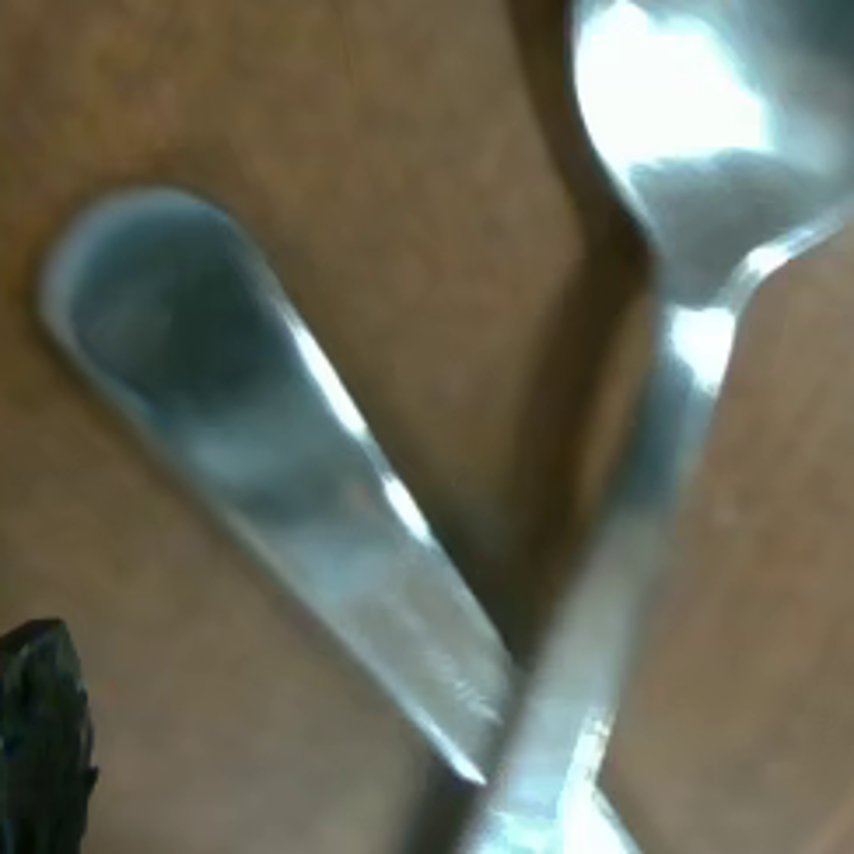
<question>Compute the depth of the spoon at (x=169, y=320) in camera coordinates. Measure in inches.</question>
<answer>approx. 4.2 in</answer>
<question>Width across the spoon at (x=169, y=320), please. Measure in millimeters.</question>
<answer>approx. 18 mm</answer>
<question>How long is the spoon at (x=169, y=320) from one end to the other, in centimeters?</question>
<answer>approx. 6.7 cm</answer>
